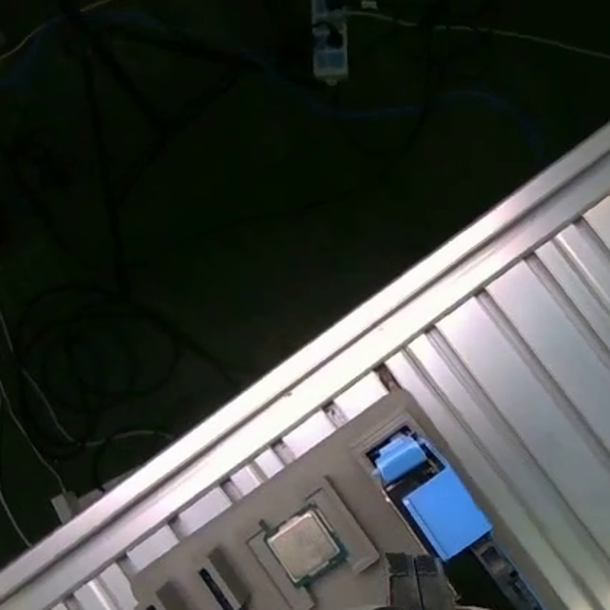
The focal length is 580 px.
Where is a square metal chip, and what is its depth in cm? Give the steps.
Location: (302, 543)
Opposite edges: (288, 521), (321, 571)
Size in pixels = sqrt((321 - 288)^2 + (571 - 521)^2) = 60 px
Physical size ≈ 3.5 cm
Distance = focal length * physical size / size in pixels = 580 * 3.5 / 60 = 33.8 cm
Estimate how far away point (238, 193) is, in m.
1.23
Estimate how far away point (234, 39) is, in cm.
124.4
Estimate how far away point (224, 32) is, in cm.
124.4
